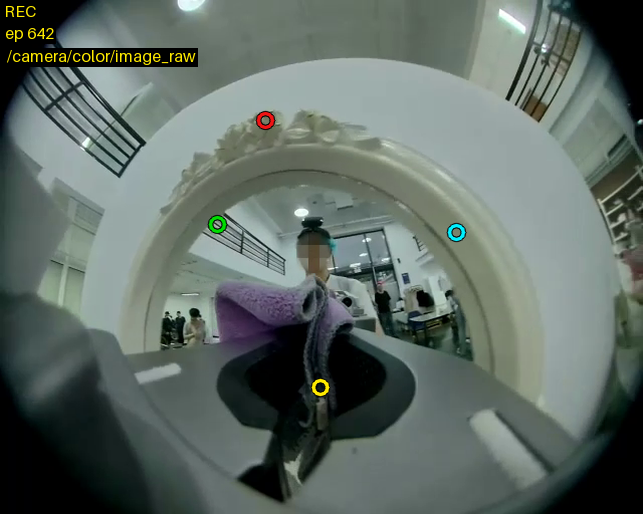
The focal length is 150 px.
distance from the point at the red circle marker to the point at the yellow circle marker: 25.6 cm
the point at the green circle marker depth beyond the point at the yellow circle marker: 301.3 cm
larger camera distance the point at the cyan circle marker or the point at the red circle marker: the point at the red circle marker
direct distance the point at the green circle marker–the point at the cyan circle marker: 393.7 cm
